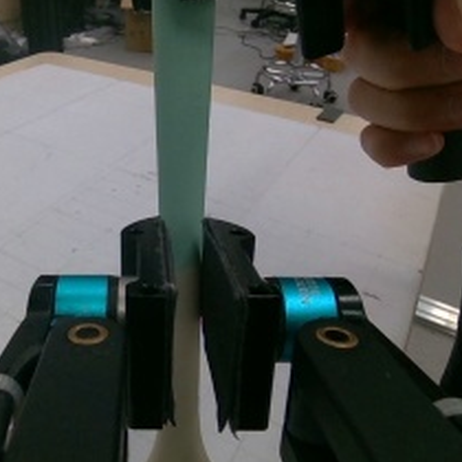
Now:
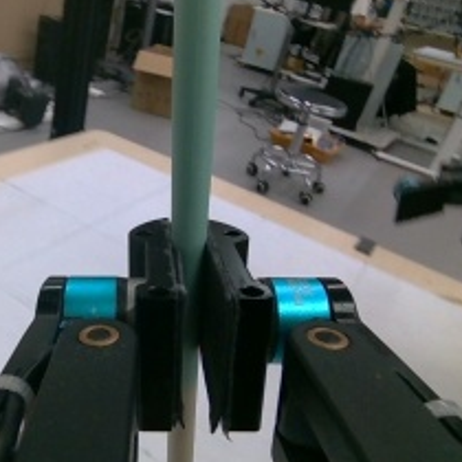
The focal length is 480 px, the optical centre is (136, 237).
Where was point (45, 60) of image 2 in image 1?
[28, 15]
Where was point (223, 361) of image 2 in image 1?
on the gripper
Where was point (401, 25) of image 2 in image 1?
out of view
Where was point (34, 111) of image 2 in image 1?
hidden
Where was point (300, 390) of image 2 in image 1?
on the gripper
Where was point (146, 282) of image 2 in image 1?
on the gripper
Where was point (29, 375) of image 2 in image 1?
on the gripper
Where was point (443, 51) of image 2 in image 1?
out of view
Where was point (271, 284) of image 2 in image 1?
on the gripper
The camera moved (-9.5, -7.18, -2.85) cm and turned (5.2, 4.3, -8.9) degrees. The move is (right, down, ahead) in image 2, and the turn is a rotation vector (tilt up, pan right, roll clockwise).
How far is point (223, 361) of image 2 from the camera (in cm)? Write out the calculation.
Match in image 1: it moves with the camera, so can't triangulate
Depth ≈ 8.3 cm
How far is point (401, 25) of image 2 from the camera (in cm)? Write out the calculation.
Match in image 1: out of view, so can't triangulate
Depth ≈ 327.9 cm
